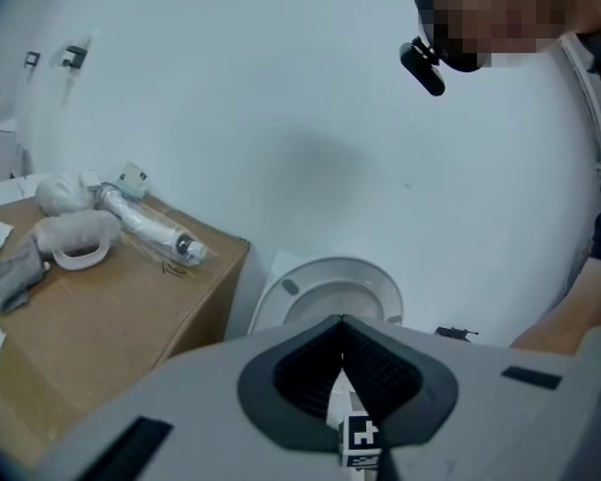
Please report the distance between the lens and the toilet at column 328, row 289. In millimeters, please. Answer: Maybe 376 mm.
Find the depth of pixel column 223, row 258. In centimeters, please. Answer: 47.5 cm from the camera.
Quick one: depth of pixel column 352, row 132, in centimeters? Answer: Looks like 47.0 cm.
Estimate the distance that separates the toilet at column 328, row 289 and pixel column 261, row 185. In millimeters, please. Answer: Around 360 mm, point to point.
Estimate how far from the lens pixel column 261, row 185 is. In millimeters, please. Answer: Depth: 538 mm.
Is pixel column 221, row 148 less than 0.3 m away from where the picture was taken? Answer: no
